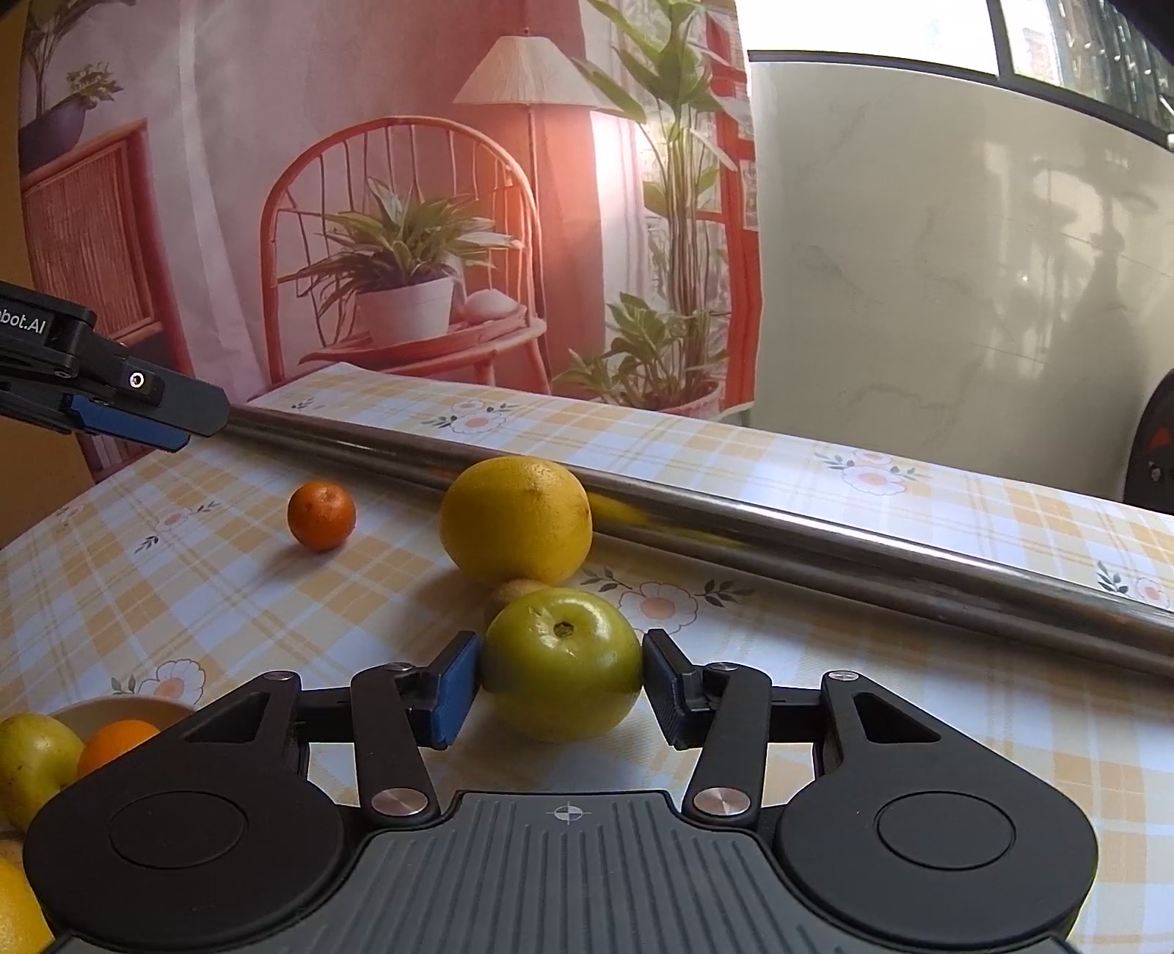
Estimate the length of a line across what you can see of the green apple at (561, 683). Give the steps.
Physical size ≈ 3.8 cm
Edge pixels: (561, 588), (561, 741)
Size in the image = 741 - 588 = 153 px
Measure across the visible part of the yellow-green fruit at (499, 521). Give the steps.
Physical size ≈ 6.0 cm
Edge pixels: (439, 523), (590, 519)
Size in the image = √((590 - 439)² + (523 - 519)²) = 151 px
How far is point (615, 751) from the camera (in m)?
0.156
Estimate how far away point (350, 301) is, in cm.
67.4
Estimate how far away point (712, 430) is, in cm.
35.2
